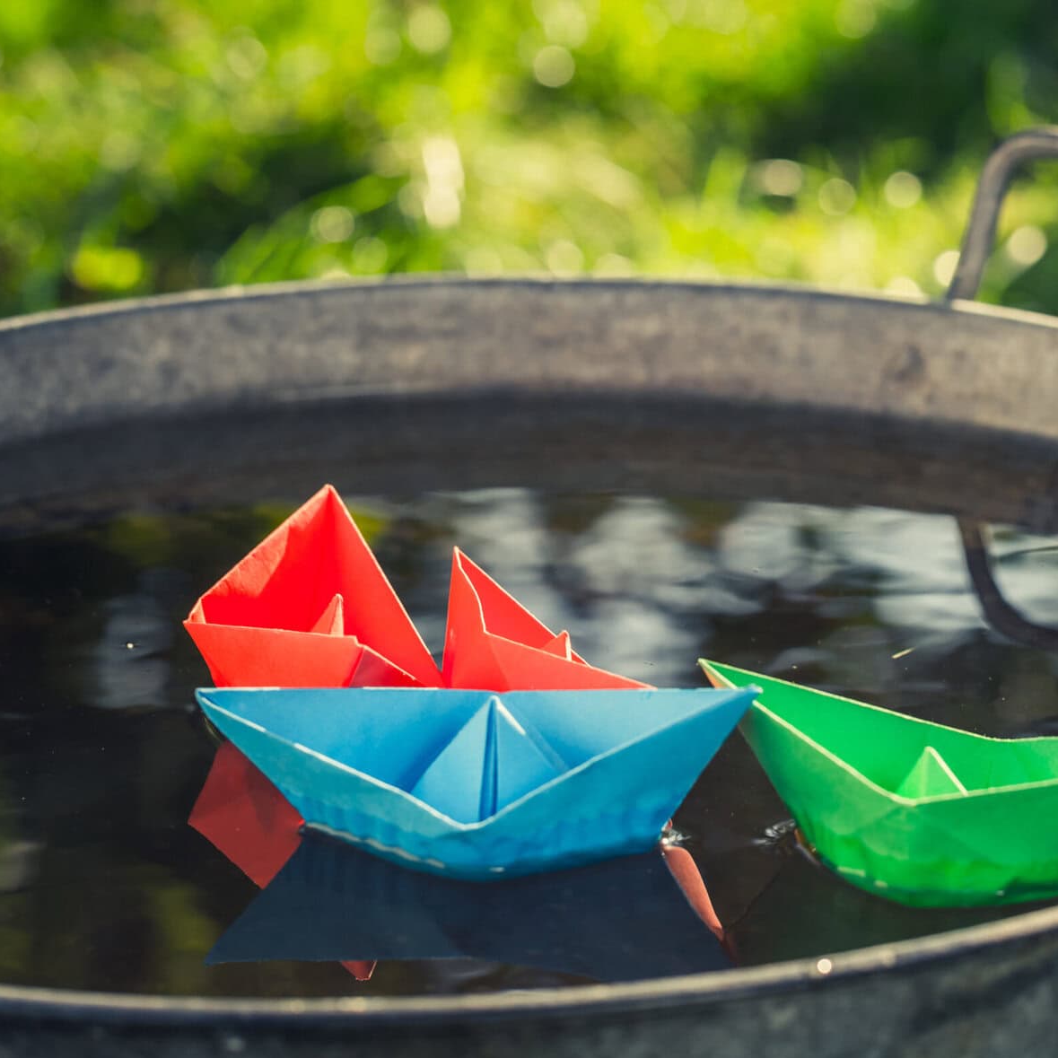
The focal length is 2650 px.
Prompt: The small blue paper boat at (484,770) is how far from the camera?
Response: about 82.0 cm

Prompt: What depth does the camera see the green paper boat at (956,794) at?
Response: about 81.4 cm

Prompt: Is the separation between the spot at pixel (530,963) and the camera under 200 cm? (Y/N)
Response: Y

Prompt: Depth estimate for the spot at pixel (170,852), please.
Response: about 84.2 cm

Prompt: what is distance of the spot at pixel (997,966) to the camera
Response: about 72.5 cm

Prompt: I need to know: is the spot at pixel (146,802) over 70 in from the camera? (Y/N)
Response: N

